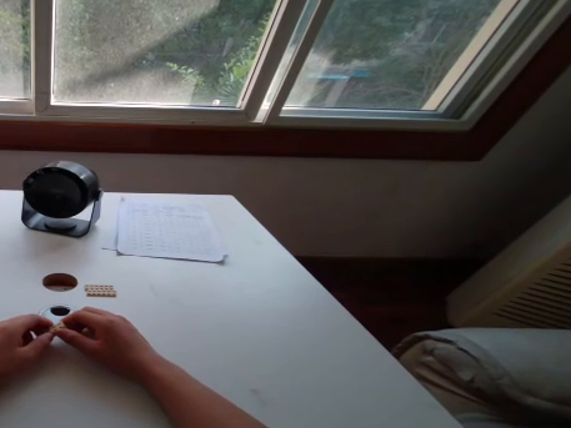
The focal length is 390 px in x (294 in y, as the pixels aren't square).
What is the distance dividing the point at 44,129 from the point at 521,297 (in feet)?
7.03

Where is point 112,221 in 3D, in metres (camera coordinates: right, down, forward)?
(-0.331, 0.010, 0.808)

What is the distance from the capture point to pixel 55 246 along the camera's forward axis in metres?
0.67

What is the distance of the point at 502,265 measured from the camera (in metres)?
2.37

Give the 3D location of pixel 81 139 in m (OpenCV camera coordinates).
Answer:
(-0.651, -0.380, 1.314)

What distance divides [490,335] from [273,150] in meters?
1.01

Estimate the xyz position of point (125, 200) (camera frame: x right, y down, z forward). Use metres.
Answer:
(-0.343, -0.054, 0.929)

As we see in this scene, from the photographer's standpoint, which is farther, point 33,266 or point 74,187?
point 74,187

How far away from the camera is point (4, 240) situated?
63.8 cm

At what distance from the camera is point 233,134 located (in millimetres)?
1580

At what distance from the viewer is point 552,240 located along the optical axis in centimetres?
224.7

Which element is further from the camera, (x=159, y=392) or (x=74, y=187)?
(x=74, y=187)

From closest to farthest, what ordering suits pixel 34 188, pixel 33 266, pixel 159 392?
pixel 159 392
pixel 33 266
pixel 34 188

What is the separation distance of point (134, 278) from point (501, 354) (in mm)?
915

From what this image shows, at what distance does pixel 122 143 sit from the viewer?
141.9 centimetres

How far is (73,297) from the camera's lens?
0.55 meters

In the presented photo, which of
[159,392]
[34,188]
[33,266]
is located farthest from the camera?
[34,188]

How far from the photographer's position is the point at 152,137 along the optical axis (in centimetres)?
144.4

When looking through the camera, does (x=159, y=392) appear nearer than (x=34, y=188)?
Yes

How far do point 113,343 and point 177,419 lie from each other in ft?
0.39

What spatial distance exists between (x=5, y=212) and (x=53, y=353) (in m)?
0.54

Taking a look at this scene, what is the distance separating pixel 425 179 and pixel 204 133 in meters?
1.10

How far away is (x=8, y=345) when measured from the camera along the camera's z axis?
0.35m
